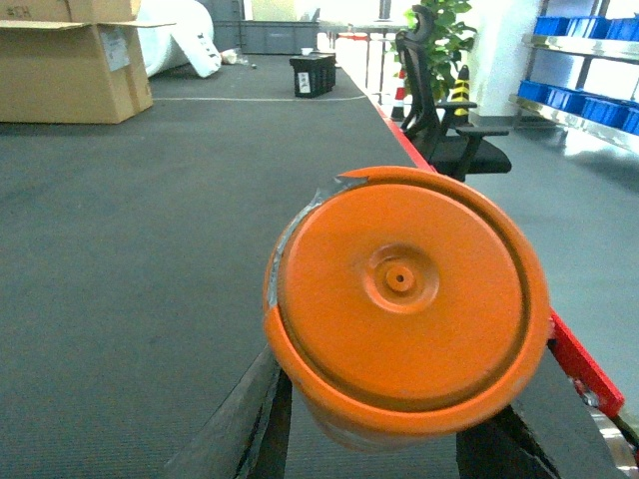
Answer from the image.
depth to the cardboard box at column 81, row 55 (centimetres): 101.9
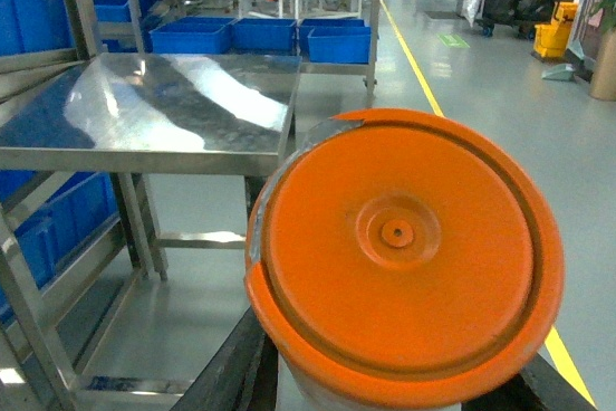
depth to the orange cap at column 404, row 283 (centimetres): 6.5
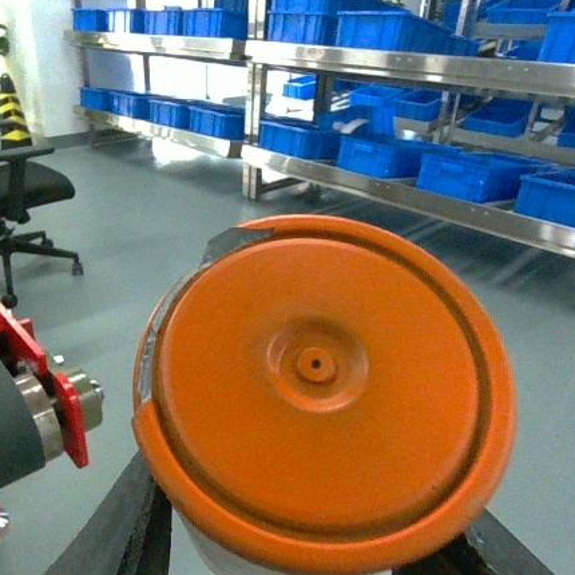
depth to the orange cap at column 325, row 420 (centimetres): 6.4
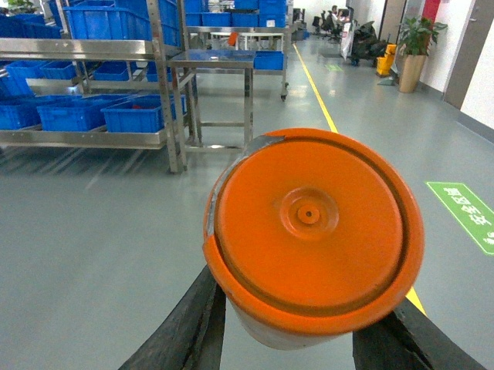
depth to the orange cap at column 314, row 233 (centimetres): 6.6
